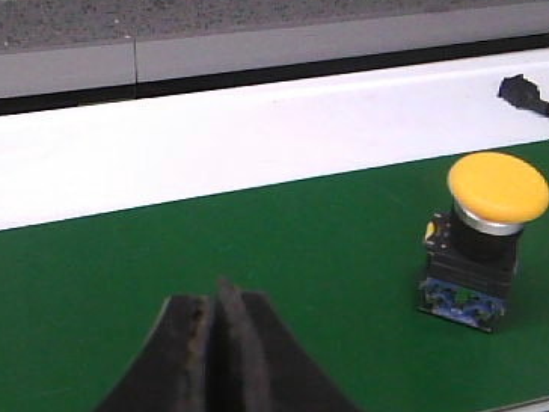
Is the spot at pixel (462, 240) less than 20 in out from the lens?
yes
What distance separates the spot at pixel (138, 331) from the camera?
13.0 in
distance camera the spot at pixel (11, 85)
20.9 in
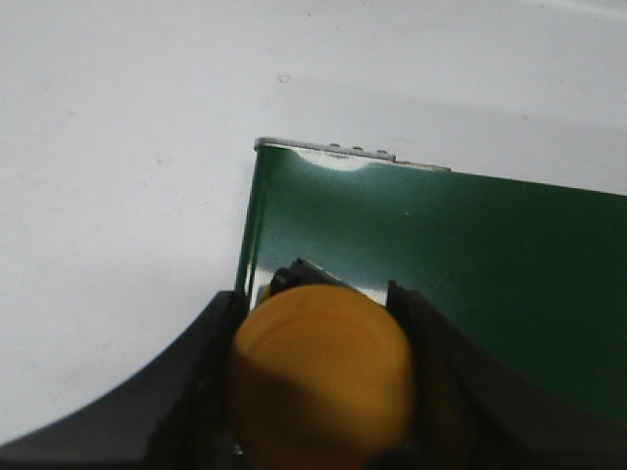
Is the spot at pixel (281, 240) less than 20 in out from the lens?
yes
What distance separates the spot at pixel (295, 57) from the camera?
14.1 in
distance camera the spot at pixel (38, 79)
13.5 in
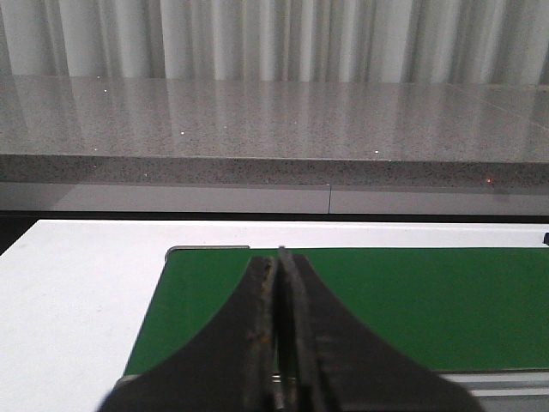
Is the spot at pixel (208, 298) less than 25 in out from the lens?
yes
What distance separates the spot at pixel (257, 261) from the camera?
4.5 in
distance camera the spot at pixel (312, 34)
43.1 in
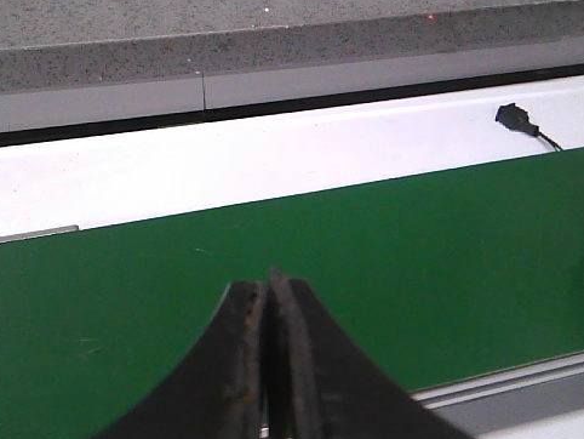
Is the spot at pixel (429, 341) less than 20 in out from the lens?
yes
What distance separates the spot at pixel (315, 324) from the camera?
3.9 in
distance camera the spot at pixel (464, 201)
15.8 in
